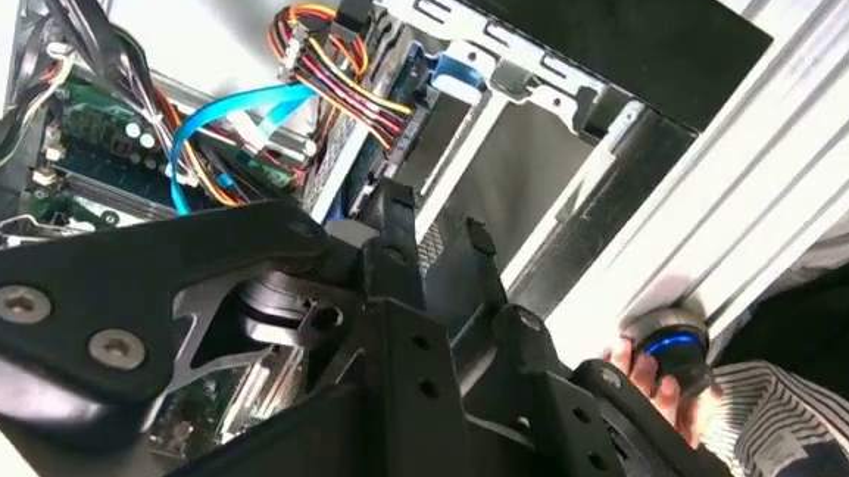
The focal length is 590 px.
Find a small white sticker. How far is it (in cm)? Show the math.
Location: (782, 451)
Opposite edges: (759, 469), (797, 440)
Size in the image = √((797 − 759)² + (469 − 440)²) = 48 px
Actual size ≈ 5.9 cm
Depth = focal length × actual size / size in the image = 590 × 5.9 / 48 = 72.5 cm
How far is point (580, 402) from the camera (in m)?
0.095
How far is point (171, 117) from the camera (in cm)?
29.4
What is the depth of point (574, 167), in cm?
26.0
